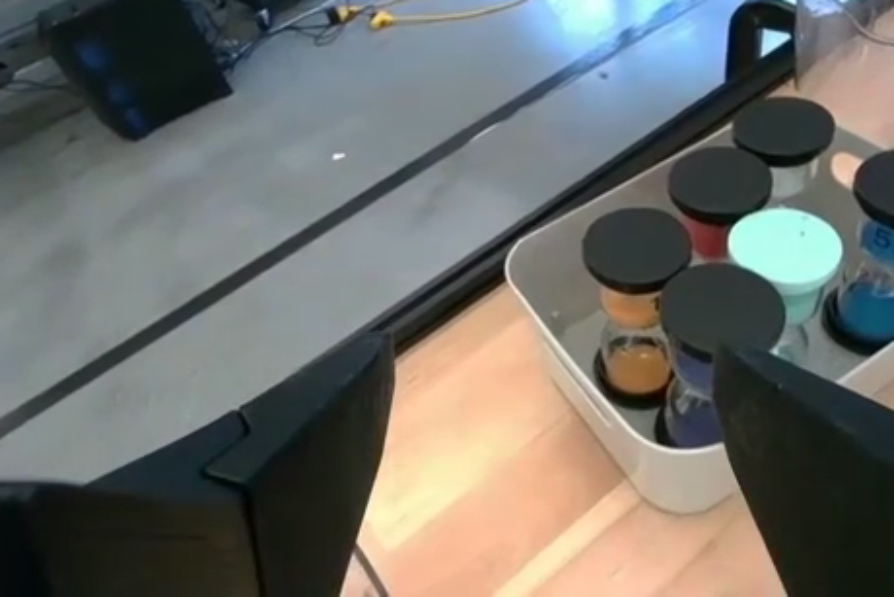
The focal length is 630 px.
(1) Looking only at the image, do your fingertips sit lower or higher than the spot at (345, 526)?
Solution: Higher.
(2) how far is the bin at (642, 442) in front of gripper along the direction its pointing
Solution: 10.0 centimeters.
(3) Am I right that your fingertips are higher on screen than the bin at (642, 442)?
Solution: Yes.
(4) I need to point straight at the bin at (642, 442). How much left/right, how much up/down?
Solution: 4.6 centimeters right / 9.1 centimeters down.
